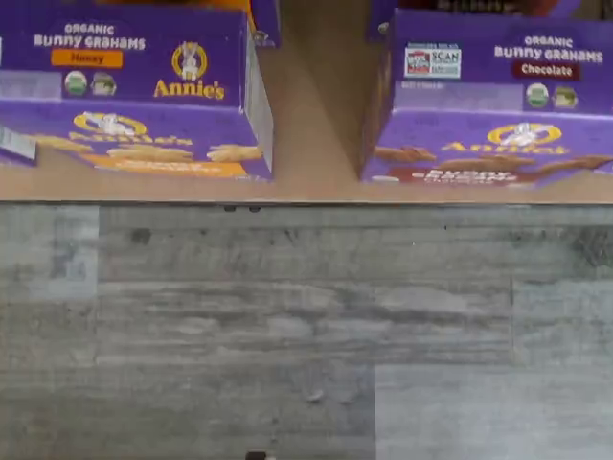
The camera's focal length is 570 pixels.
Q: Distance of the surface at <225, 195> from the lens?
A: 0.457 metres
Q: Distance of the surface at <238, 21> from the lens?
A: 0.260 metres
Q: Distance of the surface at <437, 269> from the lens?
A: 0.522 metres
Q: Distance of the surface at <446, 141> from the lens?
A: 0.305 metres
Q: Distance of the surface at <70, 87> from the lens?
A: 0.258 metres
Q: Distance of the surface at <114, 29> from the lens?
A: 0.259 metres
